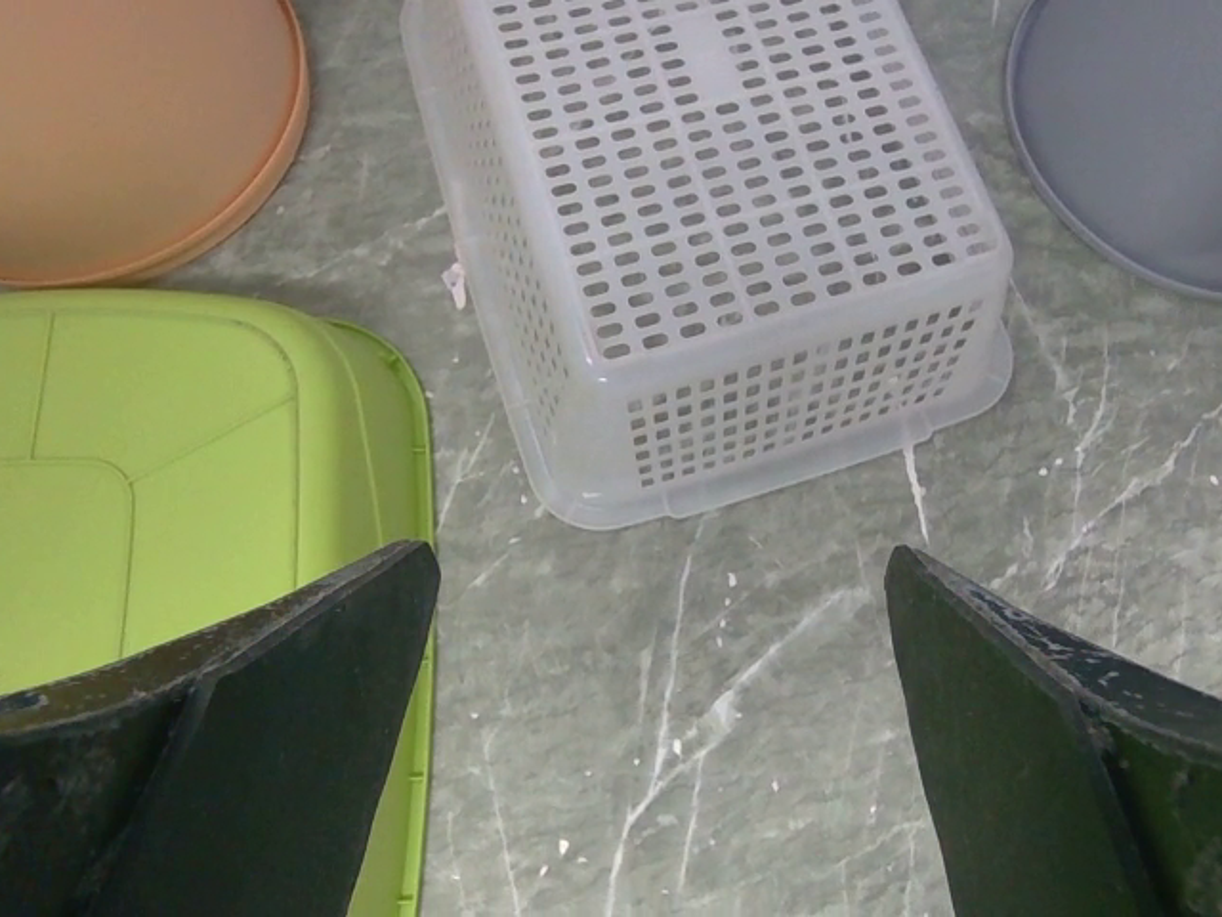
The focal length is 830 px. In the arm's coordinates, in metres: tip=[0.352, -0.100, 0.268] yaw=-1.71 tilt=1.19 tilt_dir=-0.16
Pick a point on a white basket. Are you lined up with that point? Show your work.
White basket: pixel (736, 253)
Spot straight below the gripper: (651, 658)
Error right in the image ≈ 0.030 m
Error up in the image ≈ 0.159 m
Image right, in the arm's axes = (cos(yaw), sin(yaw)) = (cos(-1.71), sin(-1.71)) = (-0.139, -0.990)
Image up, in the arm's axes = (-sin(yaw), cos(yaw)) = (0.990, -0.139)
Move = error right * image right + error up * image up = 0.030 * (-0.139, -0.990) + 0.159 * (0.990, -0.139) = (0.153, -0.052) m
Target = tip + move = (0.352, -0.100) + (0.153, -0.052) = (0.505, -0.152) m
Length of the move = sqrt(0.153^2 + (-0.052)^2) = 0.162 m
Lined up (within 0.02 m)? 0.162 >= 0.02, so no
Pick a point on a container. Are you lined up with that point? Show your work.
Container: pixel (155, 447)
Spot straight below the gripper: (651, 658)
Error right in the image ≈ -0.202 m
Error up in the image ≈ 0.073 m
Image right, in the arm's axes = (cos(yaw), sin(yaw)) = (cos(-1.71), sin(-1.71)) = (-0.139, -0.990)
Image up, in the arm's axes = (-sin(yaw), cos(yaw)) = (0.990, -0.139)
Move = error right * image right + error up * image up = -0.202 * (-0.139, -0.990) + 0.073 * (0.990, -0.139) = (0.100, 0.190) m
Target = tip + move = (0.352, -0.100) + (0.100, 0.190) = (0.452, 0.090) m
Length of the move = sqrt(0.100^2 + 0.190^2) = 0.215 m
Lined up (within 0.02 m)? 0.215 >= 0.02, so no
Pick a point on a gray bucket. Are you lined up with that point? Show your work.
Gray bucket: pixel (1173, 94)
Spot straight below the gripper: (651, 658)
Error right in the image ≈ 0.235 m
Error up in the image ≈ 0.250 m
Image right, in the arm's axes = (cos(yaw), sin(yaw)) = (cos(-1.71), sin(-1.71)) = (-0.139, -0.990)
Image up, in the arm's axes = (-sin(yaw), cos(yaw)) = (0.990, -0.139)
Move = error right * image right + error up * image up = 0.235 * (-0.139, -0.990) + 0.250 * (0.990, -0.139) = (0.215, -0.267) m
Target = tip + move = (0.352, -0.100) + (0.215, -0.267) = (0.567, -0.367) m
Length of the move = sqrt(0.215^2 + (-0.267)^2) = 0.343 m
Lined up (within 0.02 m)? 0.343 >= 0.02, so no
